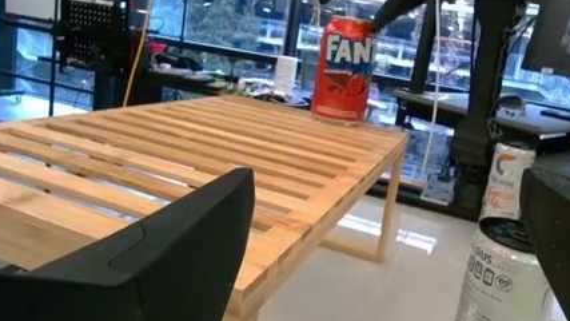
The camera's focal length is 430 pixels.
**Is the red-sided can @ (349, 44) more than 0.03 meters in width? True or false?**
true

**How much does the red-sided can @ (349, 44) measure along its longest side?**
About 0.12 meters, I think.

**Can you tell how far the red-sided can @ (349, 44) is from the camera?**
Around 0.49 meters.

